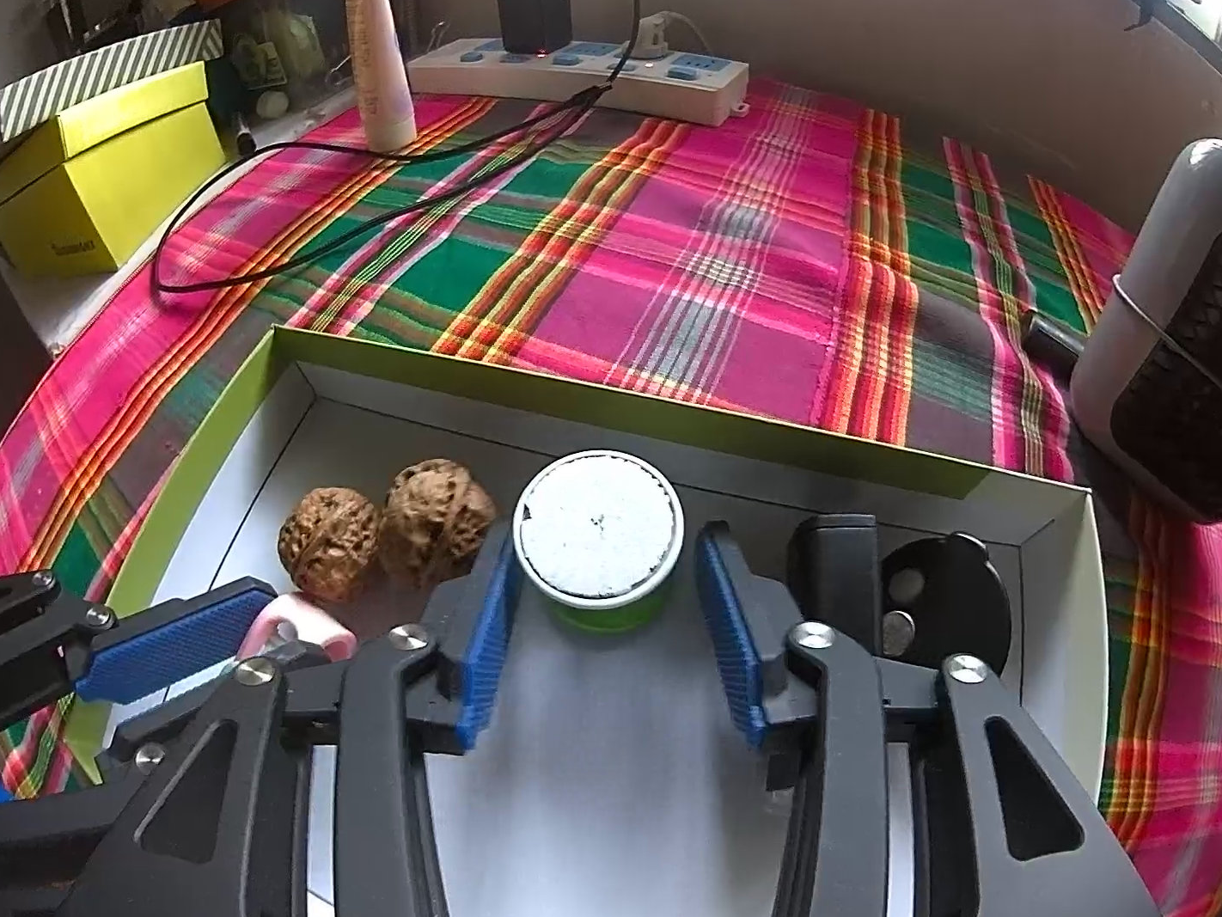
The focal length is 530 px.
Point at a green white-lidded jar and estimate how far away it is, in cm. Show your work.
Location: (601, 518)
Endpoints: (515, 510), (675, 564)
Apparent size = sqrt((675 - 515)**2 + (564 - 510)**2) = 169 px
True size ~ 3.4 cm
Depth = focal length * true size / apparent size = 530 * 3.4 / 169 = 10.7 cm
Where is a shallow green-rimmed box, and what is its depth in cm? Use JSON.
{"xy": [610, 774], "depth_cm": 9.8}
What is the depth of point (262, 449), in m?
0.14
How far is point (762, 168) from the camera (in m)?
0.25
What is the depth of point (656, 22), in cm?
28.9
